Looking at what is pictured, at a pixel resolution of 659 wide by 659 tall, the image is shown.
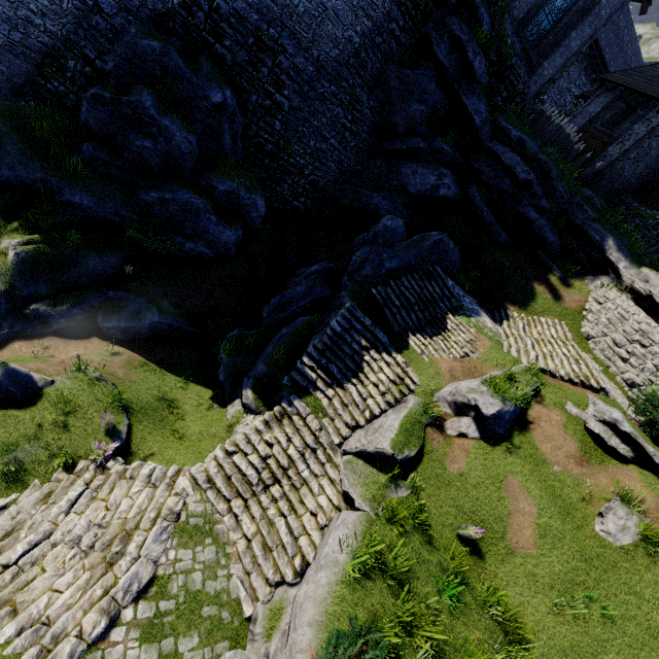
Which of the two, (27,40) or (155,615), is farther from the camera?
(27,40)

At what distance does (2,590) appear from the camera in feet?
20.6

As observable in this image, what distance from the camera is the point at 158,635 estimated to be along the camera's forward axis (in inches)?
255

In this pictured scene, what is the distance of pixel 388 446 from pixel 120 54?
16792mm

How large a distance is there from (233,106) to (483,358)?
594 inches

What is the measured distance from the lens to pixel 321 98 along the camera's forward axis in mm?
16297

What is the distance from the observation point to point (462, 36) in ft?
47.6

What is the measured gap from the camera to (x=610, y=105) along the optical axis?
21500 mm

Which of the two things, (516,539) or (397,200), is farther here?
(397,200)

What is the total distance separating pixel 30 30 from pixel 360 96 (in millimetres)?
13744

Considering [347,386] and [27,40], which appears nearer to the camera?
[347,386]

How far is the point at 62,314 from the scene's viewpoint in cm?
1241

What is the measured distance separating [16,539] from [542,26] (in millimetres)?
27985

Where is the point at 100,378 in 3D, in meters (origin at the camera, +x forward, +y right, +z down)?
(10.42, -7.25, 1.55)

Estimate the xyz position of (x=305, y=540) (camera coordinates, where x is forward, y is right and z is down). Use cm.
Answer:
(858, -63, 548)

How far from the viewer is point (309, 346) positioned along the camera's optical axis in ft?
37.6

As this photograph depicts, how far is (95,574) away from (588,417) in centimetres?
1435

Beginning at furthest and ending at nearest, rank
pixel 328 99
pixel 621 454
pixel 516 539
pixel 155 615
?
1. pixel 328 99
2. pixel 621 454
3. pixel 516 539
4. pixel 155 615

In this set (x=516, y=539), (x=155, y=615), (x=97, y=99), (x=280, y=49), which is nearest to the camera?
(x=155, y=615)

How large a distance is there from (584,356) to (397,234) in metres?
9.82

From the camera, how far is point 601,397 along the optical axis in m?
12.0

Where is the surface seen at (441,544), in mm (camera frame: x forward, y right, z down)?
(8867, 3007, 5778)

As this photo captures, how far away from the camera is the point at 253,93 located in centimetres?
1534
